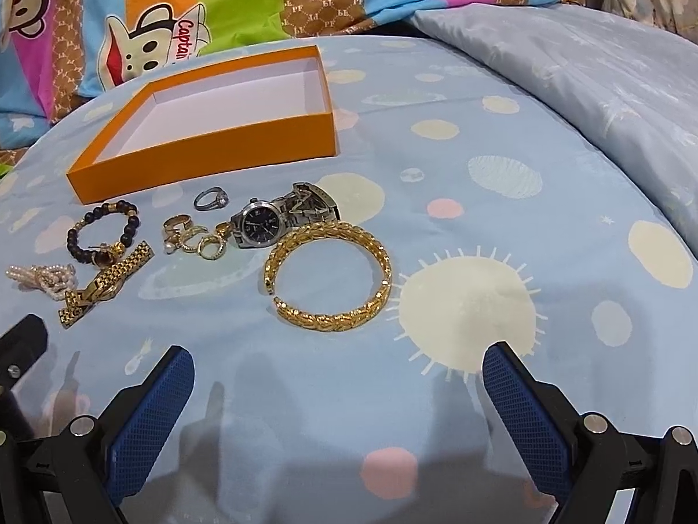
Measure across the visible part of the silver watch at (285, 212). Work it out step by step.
True size: about 5.4 cm
Edge pixels: (232, 233), (329, 196)
Apparent size = sqrt((329 - 232)^2 + (233 - 196)^2) = 104 px
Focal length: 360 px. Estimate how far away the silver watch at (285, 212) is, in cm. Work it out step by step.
Depth = focal length * true size / apparent size = 360 * 5.4 / 104 = 18.7 cm
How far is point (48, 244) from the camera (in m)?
0.206
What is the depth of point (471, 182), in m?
0.202
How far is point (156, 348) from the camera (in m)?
0.143
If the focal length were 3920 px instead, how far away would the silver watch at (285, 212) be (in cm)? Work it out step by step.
Depth = focal length * true size / apparent size = 3920 * 5.4 / 104 = 203.5 cm
